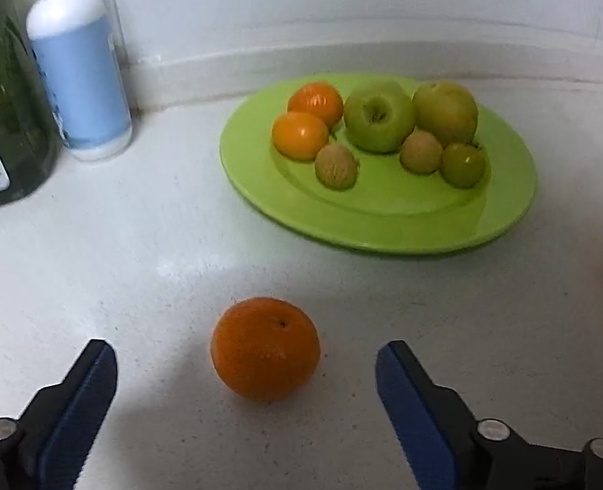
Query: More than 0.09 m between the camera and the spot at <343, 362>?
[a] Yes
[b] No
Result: [a]
